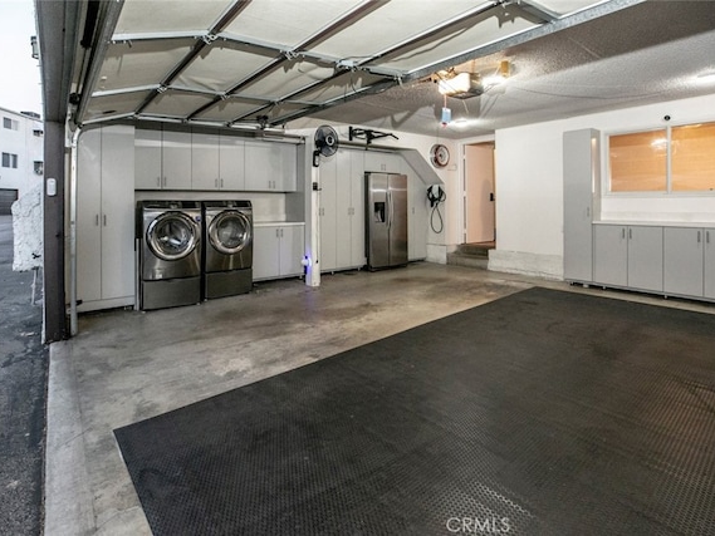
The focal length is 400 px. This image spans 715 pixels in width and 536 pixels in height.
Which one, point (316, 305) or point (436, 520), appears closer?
point (436, 520)

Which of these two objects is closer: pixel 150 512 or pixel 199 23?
pixel 150 512

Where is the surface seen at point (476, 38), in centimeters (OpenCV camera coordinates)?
(85, -164, 288)

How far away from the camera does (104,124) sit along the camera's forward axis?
15.1 feet

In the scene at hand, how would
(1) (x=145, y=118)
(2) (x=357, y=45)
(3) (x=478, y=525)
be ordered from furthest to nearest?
(1) (x=145, y=118) → (2) (x=357, y=45) → (3) (x=478, y=525)

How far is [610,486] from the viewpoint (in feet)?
5.91

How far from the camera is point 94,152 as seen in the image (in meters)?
4.55

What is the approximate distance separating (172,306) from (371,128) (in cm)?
458

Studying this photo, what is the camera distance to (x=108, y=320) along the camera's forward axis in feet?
14.7

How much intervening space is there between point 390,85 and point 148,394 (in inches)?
129

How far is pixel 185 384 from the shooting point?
113 inches

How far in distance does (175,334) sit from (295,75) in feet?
9.03

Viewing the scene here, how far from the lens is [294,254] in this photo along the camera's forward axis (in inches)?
266

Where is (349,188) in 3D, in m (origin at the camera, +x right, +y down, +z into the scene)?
(-0.15, -1.47, 7.46)

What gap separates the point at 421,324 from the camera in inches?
171

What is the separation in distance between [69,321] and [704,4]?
19.9 feet

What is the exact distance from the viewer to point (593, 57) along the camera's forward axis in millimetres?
3904

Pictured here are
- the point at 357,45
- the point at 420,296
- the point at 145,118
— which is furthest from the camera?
the point at 420,296

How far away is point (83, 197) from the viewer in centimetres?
457

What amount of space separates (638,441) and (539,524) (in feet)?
3.22

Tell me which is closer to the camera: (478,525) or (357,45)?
(478,525)

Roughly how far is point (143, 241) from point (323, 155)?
2.99m

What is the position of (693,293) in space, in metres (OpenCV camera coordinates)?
(4.29, 0.32, 5.28)
